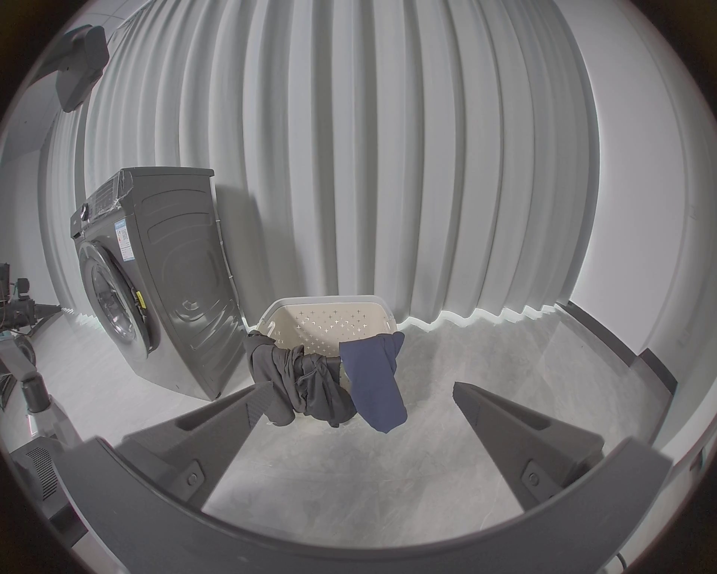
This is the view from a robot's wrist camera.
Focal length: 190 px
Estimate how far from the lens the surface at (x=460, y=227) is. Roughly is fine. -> approximately 0.90 metres
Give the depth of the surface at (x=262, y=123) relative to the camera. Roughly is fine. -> approximately 0.60 metres
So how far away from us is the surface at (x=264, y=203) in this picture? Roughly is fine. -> approximately 0.75 metres
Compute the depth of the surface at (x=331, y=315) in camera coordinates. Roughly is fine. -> approximately 0.68 metres
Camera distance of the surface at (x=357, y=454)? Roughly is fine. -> approximately 0.48 metres
